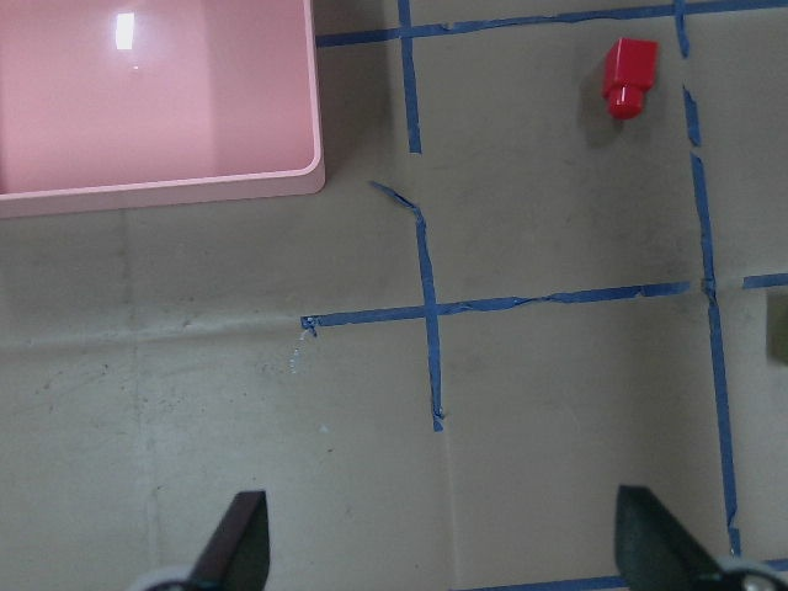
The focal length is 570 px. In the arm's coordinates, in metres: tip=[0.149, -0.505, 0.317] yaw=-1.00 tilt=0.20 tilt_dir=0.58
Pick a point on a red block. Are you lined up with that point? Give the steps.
Red block: at (631, 62)
Spot straight below the gripper: (414, 400)
Error right in the picture ~ 0.179 m
Error up in the picture ~ 0.266 m
Picture right, in the arm's axes = (cos(yaw), sin(yaw)) = (cos(-1.00), sin(-1.00)) = (0.540, -0.841)
Picture up, in the arm's axes = (-sin(yaw), cos(yaw)) = (0.841, 0.540)
Move = error right * picture right + error up * picture up = 0.179 * (0.540, -0.841) + 0.266 * (0.841, 0.540) = (0.320, -0.007) m
New position = tip + move = (0.149, -0.505) + (0.320, -0.007) = (0.469, -0.512) m
Distance to move = sqrt(0.320**2 + (-0.007)**2) = 0.320 m
Lined up (within 0.02 m)? 0.320 >= 0.02, so no
